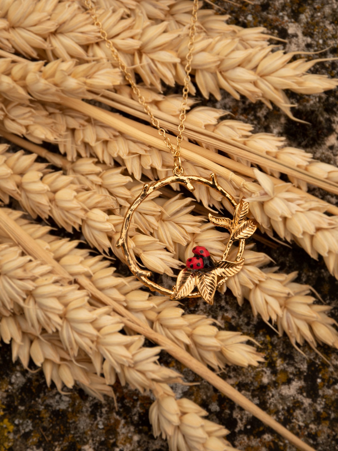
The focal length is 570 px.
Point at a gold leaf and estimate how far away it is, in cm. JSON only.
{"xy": [207, 285], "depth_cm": 17.1}
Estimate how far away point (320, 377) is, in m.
0.184
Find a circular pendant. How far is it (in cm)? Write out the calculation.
Position in the image: (201, 264)
Edge pixels: (138, 278), (247, 213)
Size in the image = sqrt((247 - 138)^2 + (278 - 213)^2) = 127 px
Real size: about 3.8 cm
Distance = focal length * real size / size in the image = 570 * 3.8 / 127 = 17.1 cm
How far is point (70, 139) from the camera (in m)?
0.174
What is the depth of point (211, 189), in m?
0.174
